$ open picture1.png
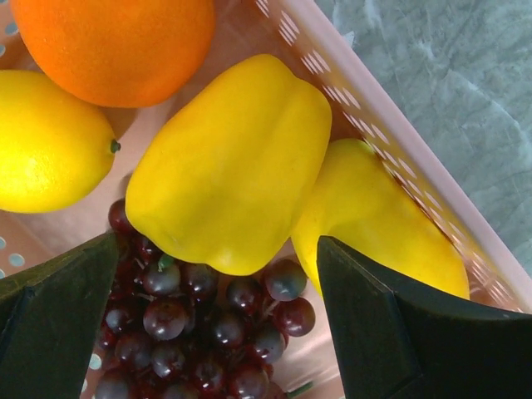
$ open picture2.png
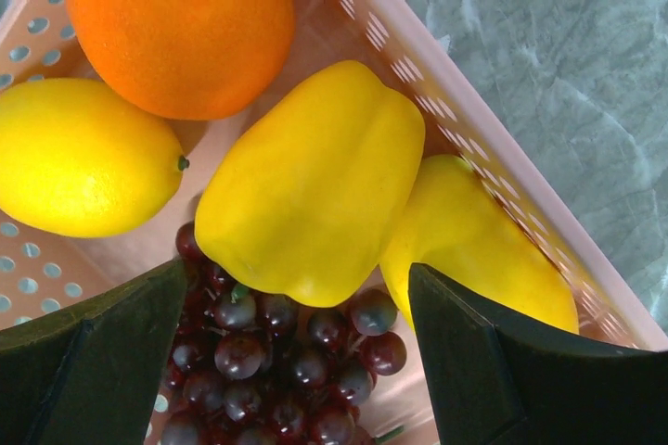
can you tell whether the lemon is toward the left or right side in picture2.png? Left
